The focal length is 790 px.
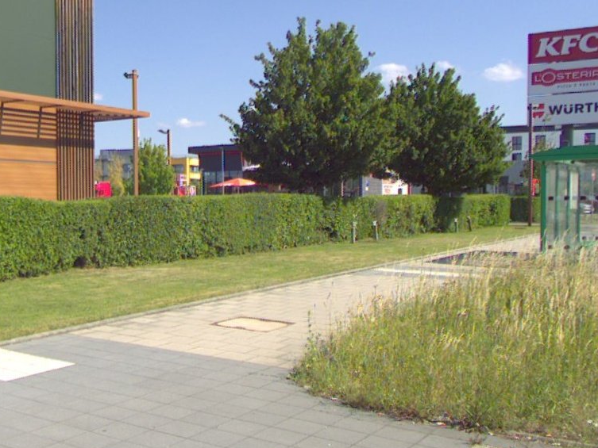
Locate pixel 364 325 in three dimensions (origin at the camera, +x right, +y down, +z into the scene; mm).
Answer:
(568, 888, 7438)

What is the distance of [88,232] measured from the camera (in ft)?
47.9

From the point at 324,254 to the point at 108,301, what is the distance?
9.36 meters

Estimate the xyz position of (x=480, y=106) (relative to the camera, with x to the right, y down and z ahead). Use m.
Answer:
(6.74, -4.35, 32.81)

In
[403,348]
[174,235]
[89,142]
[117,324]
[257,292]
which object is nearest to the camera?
[403,348]

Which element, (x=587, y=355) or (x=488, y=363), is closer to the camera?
(x=488, y=363)

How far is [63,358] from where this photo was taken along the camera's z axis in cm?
722

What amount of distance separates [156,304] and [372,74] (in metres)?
16.1

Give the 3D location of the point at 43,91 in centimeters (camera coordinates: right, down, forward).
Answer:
(-716, -365, 2146)

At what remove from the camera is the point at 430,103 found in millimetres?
33266

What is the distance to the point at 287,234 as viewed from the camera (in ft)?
70.9

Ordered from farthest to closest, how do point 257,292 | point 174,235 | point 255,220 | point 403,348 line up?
point 255,220, point 174,235, point 257,292, point 403,348

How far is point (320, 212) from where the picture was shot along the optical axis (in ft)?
77.0

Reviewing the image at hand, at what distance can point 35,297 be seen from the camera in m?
10.8

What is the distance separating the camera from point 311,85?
2384 centimetres

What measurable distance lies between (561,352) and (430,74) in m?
28.1

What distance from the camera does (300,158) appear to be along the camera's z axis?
23797 millimetres

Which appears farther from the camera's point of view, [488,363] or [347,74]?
[347,74]

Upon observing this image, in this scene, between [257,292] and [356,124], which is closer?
[257,292]

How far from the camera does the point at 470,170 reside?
32.0m

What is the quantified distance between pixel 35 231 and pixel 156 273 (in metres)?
2.35

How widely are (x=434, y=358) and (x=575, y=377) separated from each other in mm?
1039

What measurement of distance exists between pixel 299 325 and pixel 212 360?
2.26 metres
